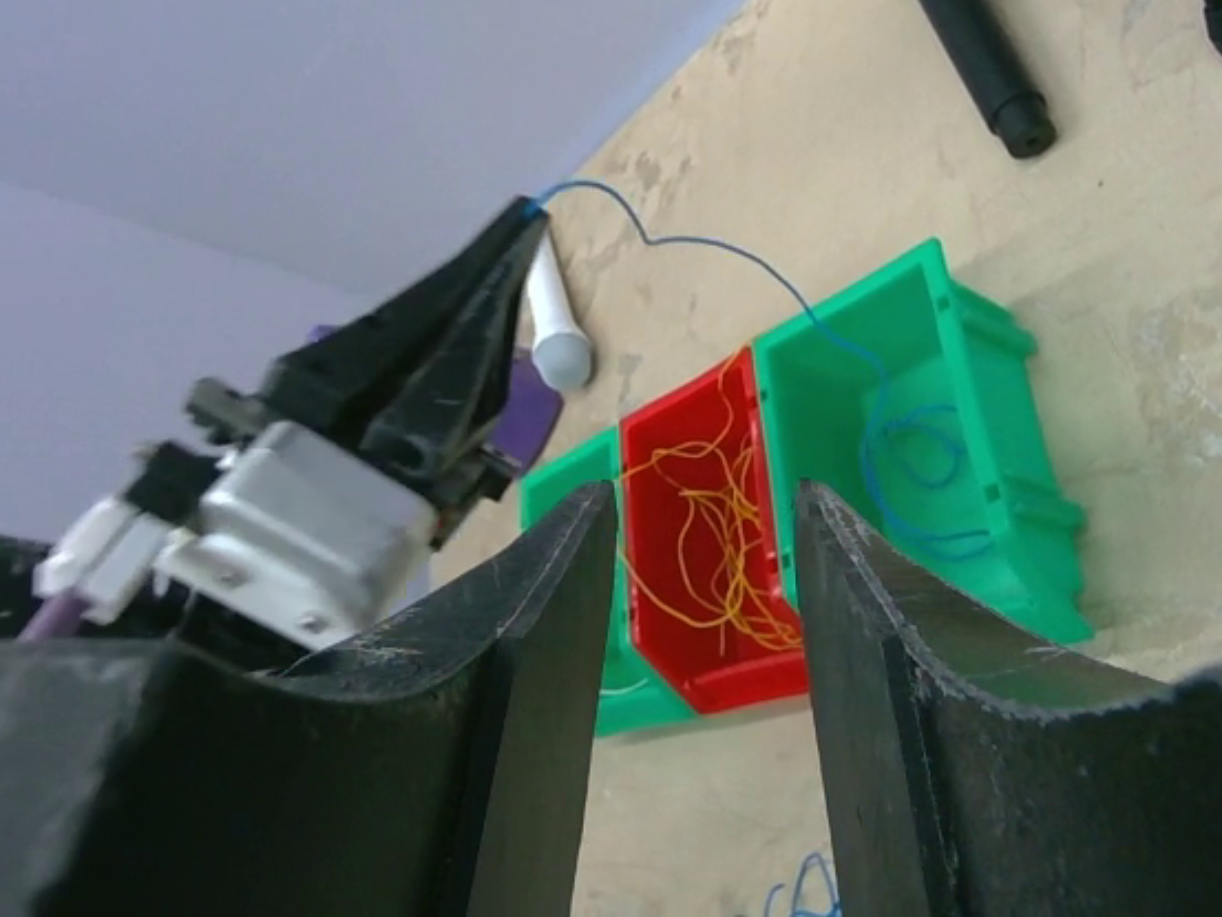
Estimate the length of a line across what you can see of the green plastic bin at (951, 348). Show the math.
Real size ≈ 12.8 cm
Opposite edges: (771, 470), (1041, 436)
Apparent size = √((1041 − 771)² + (470 − 436)²) = 272 px
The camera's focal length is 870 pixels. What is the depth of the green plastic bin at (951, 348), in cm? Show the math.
Depth = focal length × real size ÷ apparent size = 870 × 12.8 ÷ 272 = 40.9 cm
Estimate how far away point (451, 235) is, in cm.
96.5
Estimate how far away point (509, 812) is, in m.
0.074
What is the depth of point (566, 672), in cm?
10.2
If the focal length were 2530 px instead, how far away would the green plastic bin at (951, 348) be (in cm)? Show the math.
Depth = focal length × real size ÷ apparent size = 2530 × 12.8 ÷ 272 = 119.1 cm
